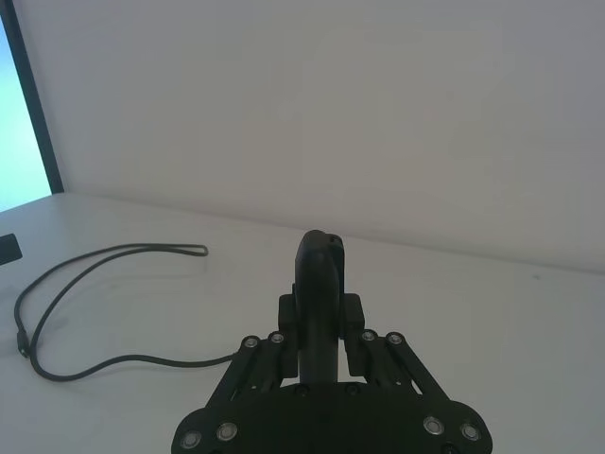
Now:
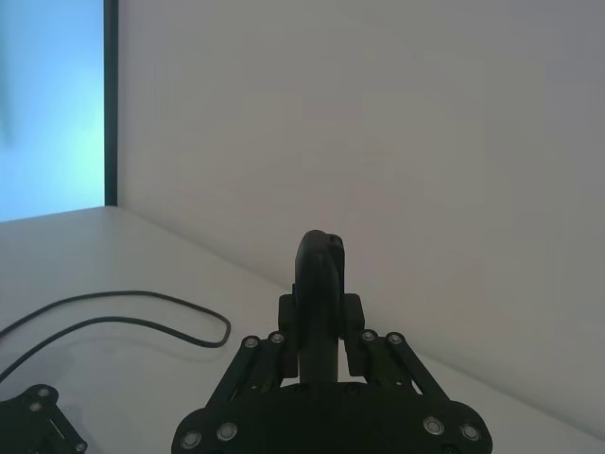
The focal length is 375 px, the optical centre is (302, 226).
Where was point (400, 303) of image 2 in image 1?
[330, 204]
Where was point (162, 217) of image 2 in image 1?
[112, 190]
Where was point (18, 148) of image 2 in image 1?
out of view
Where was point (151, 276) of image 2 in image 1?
[124, 234]
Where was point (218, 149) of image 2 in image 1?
[151, 116]
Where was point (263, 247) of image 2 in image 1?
[211, 191]
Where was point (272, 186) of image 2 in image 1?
[207, 137]
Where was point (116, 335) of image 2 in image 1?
[114, 276]
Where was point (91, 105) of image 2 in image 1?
[2, 101]
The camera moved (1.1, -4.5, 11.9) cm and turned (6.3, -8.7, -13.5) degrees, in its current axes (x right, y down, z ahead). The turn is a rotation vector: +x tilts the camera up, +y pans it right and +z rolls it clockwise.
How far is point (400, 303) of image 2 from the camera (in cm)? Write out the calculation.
In image 1: (330, 204)
Lens distortion: small
Corrected for the turn = (330, 204) rotated by (-6.3, 8.7, 13.5) degrees = (388, 259)
Shift in y = 259 - 303 = -44 px
Pixels from centre = 259 - 226 = 33 px
Depth = (focal length · move down - pixels from centre · move ahead) / shift = (375 · (-4.5) - 33 · 11.9) / (-44) = (-1687.5 - 392.7) / (-44) = -2080.2 / (-44) = 47.3 cm
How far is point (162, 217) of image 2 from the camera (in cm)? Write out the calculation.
In image 1: (112, 190)
Lens distortion: small
Corrected for the turn = (112, 190) rotated by (-6.3, 8.7, 13.5) degrees = (188, 198)
Shift in x = 188 - 162 = 26 px
Pixels from centre = 188 - 302 = -114 px
Depth = (focal length · move right - pixels from centre · move ahead) / shift = (375 · 1.1 - (-114) · 11.9) / 26 = (412.5 - (-1356.6)) / 26 = 1769.1 / 26 = 68.0 cm
